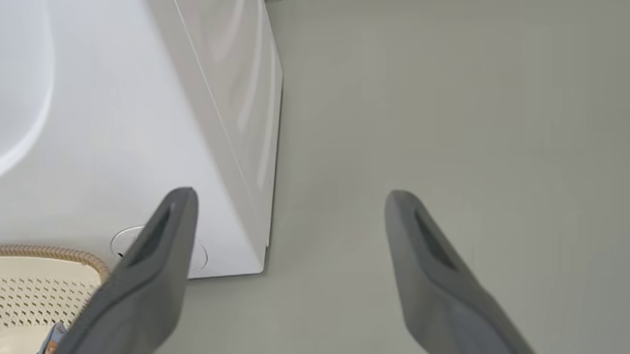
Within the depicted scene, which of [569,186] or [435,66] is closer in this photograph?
[569,186]

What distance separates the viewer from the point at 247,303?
0.541 meters

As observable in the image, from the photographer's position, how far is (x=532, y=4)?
2.830 feet

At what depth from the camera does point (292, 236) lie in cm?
59.2

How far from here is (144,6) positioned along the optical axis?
30.9cm

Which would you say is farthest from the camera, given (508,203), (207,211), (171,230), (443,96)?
(443,96)

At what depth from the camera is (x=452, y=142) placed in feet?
2.147

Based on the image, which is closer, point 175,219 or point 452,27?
point 175,219

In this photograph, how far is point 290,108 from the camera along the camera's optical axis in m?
0.773

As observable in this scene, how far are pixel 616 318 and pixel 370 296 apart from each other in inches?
8.86

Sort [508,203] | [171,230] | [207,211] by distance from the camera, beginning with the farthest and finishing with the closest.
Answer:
[508,203] > [207,211] > [171,230]

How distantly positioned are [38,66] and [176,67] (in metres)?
0.115

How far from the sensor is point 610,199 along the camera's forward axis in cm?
55.0

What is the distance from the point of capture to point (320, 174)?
2.155ft

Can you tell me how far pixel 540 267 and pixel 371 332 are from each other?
0.185 m

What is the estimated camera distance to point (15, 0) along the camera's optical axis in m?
0.317

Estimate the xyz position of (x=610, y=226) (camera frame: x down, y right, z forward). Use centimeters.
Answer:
(5.1, 31.1, 52.7)

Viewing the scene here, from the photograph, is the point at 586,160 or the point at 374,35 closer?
the point at 586,160

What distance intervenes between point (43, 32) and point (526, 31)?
752 millimetres

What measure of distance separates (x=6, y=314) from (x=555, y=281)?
616mm

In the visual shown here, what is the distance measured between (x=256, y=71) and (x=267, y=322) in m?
0.306

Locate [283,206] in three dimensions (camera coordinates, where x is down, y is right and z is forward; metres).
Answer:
(0.038, -0.043, 0.627)

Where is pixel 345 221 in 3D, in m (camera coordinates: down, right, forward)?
(0.053, 0.036, 0.595)
